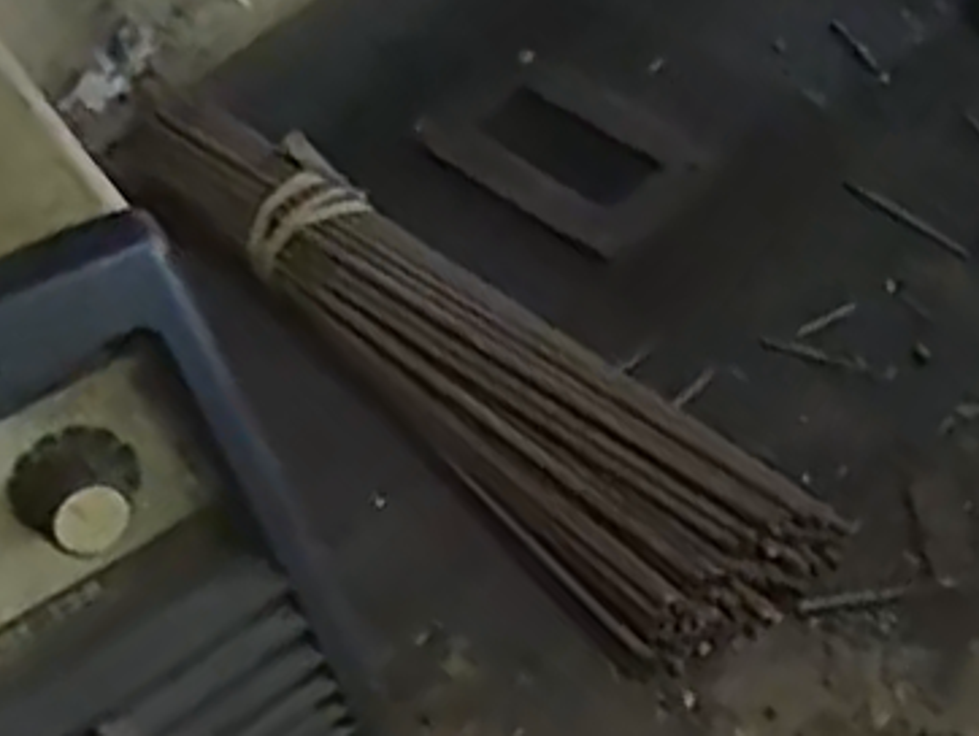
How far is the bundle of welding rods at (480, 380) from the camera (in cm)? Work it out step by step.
Edges: (109, 149), (780, 619)
Physical size ≈ 32.6 cm
Size in the image = √((780 − 109)² + (619 − 149)²) = 819 px
Focal length ≈ 1530 px
Depth = focal length × physical size / size in the image = 1530 × 32.6 / 819 = 60.9 cm
